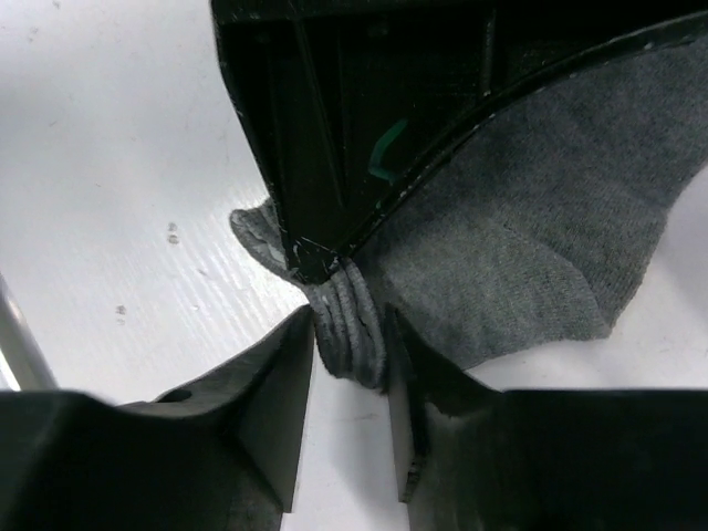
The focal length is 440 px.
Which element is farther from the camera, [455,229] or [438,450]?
[455,229]

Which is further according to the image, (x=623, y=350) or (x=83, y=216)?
(x=83, y=216)

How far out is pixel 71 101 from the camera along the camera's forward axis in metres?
0.191

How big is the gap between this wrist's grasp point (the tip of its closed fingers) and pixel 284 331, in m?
0.036

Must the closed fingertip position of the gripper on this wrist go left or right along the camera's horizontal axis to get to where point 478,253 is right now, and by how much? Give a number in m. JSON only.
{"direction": "right", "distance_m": 0.045}

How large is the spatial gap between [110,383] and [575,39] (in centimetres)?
20.5

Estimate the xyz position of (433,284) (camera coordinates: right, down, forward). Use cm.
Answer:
(2.5, 0.8, 15.5)

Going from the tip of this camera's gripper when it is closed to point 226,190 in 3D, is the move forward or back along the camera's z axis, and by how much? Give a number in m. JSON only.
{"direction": "forward", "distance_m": 0.028}

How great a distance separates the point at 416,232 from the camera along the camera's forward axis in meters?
0.156

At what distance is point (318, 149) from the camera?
0.379 ft

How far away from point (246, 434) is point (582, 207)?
125 mm

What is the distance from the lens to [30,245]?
19.4cm

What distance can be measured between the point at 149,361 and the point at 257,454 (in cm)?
13.3

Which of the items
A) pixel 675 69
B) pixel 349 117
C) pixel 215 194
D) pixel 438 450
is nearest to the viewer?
pixel 438 450

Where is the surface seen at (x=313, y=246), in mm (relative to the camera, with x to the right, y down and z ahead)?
(-15, -5, 133)

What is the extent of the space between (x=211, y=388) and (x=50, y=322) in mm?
158

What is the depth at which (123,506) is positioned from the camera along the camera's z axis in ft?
0.131

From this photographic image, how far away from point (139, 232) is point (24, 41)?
10.6 cm

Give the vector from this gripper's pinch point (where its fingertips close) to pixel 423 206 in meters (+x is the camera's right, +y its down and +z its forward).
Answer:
(0.027, -0.039, 0.005)

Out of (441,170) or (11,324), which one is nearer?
(441,170)

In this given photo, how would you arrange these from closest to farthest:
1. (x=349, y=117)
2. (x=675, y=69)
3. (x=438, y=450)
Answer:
(x=438, y=450) → (x=349, y=117) → (x=675, y=69)

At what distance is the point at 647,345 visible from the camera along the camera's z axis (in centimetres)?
14.9

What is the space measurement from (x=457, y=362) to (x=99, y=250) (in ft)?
0.515

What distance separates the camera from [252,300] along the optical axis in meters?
0.175

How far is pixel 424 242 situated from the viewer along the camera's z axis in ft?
0.511

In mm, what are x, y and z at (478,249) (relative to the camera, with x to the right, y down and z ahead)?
(39, -5, 149)

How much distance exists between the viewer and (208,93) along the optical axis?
0.588ft
